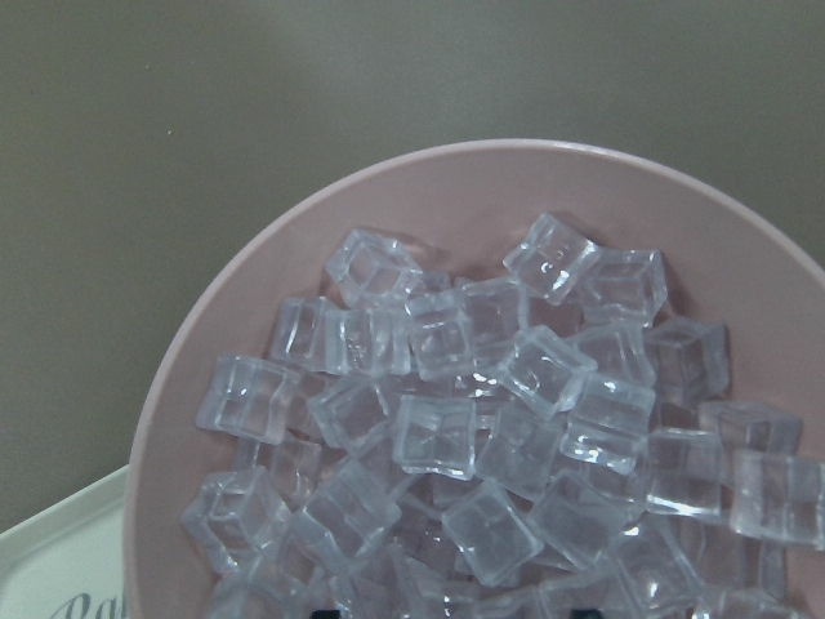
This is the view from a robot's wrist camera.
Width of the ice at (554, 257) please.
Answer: 2.3 centimetres
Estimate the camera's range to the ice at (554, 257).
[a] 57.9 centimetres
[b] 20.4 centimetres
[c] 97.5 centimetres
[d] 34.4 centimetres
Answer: b
